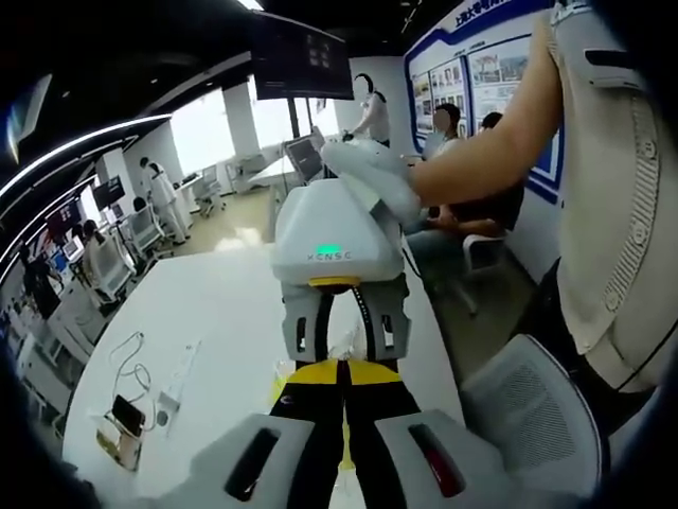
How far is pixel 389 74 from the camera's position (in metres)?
3.327

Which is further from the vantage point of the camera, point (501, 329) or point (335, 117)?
point (335, 117)

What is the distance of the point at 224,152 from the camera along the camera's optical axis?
417.7cm

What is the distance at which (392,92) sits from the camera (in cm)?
353.5

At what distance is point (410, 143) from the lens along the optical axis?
4.098 meters

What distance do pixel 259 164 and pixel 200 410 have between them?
463.1 centimetres

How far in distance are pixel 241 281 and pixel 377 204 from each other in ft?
2.154

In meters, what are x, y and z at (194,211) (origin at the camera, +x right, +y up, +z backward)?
(-3.136, 0.892, -3.916)

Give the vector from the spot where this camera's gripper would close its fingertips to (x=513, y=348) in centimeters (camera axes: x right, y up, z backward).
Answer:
(24.2, -8.2, -10.3)

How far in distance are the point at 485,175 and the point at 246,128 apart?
201.30 inches

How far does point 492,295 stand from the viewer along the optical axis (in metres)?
1.352

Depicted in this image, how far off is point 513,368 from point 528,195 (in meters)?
1.737

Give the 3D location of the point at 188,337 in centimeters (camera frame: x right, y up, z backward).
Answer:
(-42.2, -22.8, -47.2)

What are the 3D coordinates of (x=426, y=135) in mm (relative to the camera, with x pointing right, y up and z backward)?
(1424, 2031, -3269)

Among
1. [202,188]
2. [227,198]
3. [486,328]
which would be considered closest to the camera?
[486,328]

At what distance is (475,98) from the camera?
5.054 ft

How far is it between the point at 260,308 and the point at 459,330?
1192mm

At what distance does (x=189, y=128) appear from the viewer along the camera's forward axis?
3.757m

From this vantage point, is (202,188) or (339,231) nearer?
(339,231)

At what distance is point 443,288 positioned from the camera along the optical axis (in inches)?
59.43

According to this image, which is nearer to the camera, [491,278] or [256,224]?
[491,278]

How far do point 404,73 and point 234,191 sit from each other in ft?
14.425

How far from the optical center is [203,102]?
3490 mm

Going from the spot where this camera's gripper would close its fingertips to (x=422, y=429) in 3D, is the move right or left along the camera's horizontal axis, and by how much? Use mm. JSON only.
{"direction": "right", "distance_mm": 25}

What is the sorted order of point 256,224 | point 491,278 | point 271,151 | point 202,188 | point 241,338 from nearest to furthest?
point 241,338
point 491,278
point 256,224
point 202,188
point 271,151

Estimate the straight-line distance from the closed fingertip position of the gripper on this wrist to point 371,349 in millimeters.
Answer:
43

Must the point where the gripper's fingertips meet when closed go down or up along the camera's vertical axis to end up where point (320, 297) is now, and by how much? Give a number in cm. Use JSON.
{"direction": "up", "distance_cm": 2.0}
